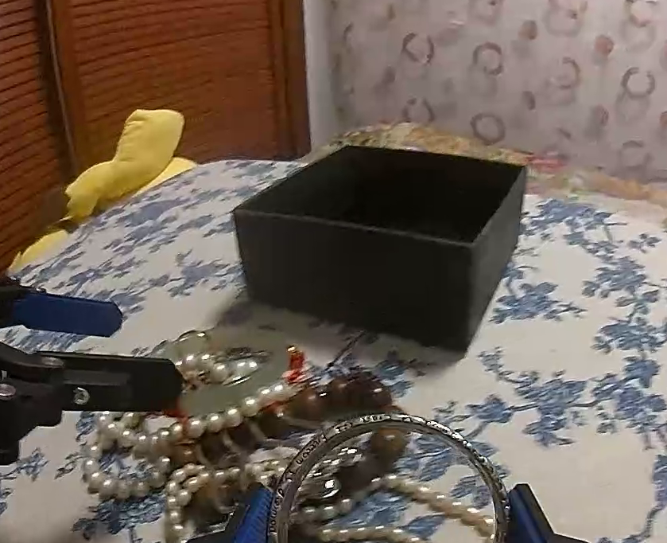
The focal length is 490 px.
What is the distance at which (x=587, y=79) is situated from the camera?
174.4 cm

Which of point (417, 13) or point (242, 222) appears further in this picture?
point (417, 13)

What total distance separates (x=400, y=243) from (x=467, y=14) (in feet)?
6.83

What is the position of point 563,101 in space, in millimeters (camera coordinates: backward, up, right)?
(-1845, 768, 935)

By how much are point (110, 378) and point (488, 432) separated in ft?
0.47

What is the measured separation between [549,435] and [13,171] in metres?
0.98

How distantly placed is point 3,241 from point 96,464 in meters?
0.84

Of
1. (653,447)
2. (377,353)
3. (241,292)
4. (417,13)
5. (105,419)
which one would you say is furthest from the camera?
(417,13)

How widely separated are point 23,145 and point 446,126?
1.81m

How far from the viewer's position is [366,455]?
6.33 inches

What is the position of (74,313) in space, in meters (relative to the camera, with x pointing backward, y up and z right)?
(-0.227, -0.015, -0.133)

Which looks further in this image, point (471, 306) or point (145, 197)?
point (145, 197)

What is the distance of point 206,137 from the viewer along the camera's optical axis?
1211mm

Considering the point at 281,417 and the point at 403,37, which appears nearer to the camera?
the point at 281,417

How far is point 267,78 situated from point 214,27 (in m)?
0.26

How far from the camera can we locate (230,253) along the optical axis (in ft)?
1.11

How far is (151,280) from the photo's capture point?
0.32 metres

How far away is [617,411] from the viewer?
0.590 feet

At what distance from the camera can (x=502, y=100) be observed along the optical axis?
6.504 feet

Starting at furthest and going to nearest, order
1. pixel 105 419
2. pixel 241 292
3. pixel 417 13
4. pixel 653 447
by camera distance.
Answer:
pixel 417 13 > pixel 241 292 > pixel 105 419 > pixel 653 447

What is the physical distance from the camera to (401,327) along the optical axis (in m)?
0.23

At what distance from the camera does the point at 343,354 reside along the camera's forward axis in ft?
0.76

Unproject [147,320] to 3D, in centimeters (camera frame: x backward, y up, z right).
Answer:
(-27.8, -2.5, -11.1)
